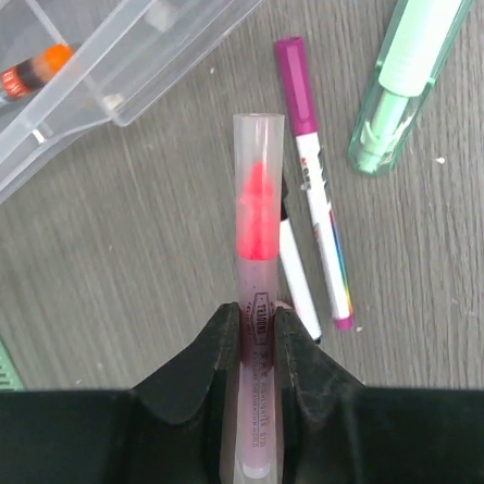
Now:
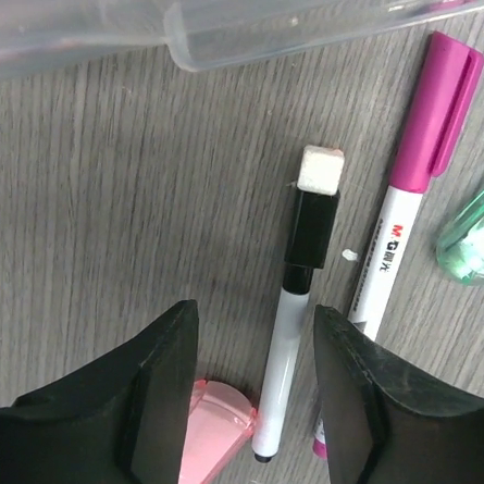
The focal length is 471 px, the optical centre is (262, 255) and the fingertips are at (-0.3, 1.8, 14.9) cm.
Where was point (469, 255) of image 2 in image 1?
[365, 155]
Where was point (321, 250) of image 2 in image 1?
[283, 192]
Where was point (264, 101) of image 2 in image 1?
[217, 119]
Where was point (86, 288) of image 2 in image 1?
[172, 267]
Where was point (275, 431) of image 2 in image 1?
[310, 319]
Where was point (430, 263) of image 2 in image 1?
[354, 171]
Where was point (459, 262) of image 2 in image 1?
[364, 163]
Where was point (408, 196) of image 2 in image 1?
[306, 137]
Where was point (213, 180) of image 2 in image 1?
[210, 175]
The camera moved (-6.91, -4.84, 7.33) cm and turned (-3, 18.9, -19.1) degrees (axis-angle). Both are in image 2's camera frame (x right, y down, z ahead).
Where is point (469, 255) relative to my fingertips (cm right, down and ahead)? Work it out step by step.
Same point in image 1: (365, 155)
Lens distortion: small
Corrected for the turn = (365, 155) rotated by (3, -18.9, 19.1) degrees = (242, 146)
Parallax in x = 242 - 469 = -227 px
Pixels from centre = 242 - 262 = -20 px
Depth = (focal length * move right - pixels from centre * move ahead) / parallax = (471 * (-6.91) - (-20) * 7.33) / (-227) = (-3254.61 - (-146.6)) / (-227) = -3108.01 / (-227) = 13.7 cm
Right of the camera = (x - centre x) * depth / focal length = (469 - 262) * 13.7 / 471 = 6.0 cm
Down from the camera = (y - centre y) * depth / focal length = (255 - 255) * 13.7 / 471 = 0.0 cm
Offset = (right, down, depth) - fingertips = (6.0, 0.0, 13.7) - (-0.3, 1.8, 14.9) = (6.3, -1.8, -1.2) cm
Between the fingers? no
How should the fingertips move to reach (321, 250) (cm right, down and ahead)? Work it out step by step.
Same point in image 1: (283, 192)
Lens distortion: small
Corrected for the turn = (283, 192) rotated by (3, -18.9, 19.1) degrees = (151, 149)
Parallax in x = 151 - 321 = -170 px
Pixels from centre = 151 - 262 = -111 px
Depth = (focal length * move right - pixels from centre * move ahead) / parallax = (471 * (-6.91) - (-111) * 7.33) / (-170) = (-3254.61 - (-813.63)) / (-170) = -2440.98 / (-170) = 14.4 cm
Right of the camera = (x - centre x) * depth / focal length = (321 - 262) * 14.4 / 471 = 1.8 cm
Down from the camera = (y - centre y) * depth / focal length = (250 - 255) * 14.4 / 471 = -0.2 cm
Offset = (right, down, depth) - fingertips = (1.8, -0.2, 14.4) - (-0.3, 1.8, 14.9) = (2.1, -2.0, -0.5) cm
Between the fingers? maybe
